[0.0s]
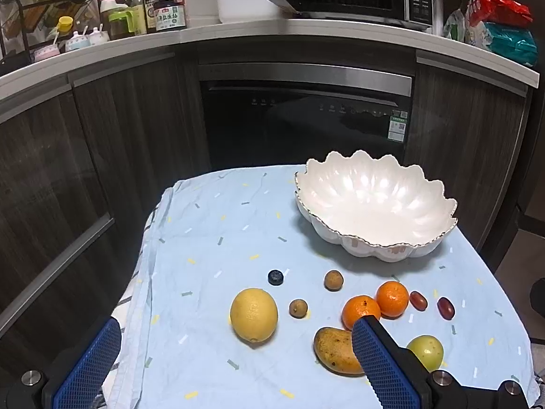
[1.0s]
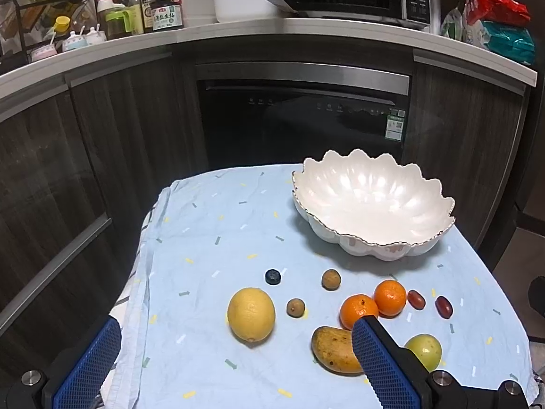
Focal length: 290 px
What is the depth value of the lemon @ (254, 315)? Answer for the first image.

29.7 centimeters

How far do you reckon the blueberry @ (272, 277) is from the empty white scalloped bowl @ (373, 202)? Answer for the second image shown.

26.8 centimeters

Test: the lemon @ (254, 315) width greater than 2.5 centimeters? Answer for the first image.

Yes

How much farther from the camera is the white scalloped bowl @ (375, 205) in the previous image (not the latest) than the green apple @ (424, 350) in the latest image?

26.0 centimeters

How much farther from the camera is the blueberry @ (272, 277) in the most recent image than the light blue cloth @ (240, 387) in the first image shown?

10.8 centimeters

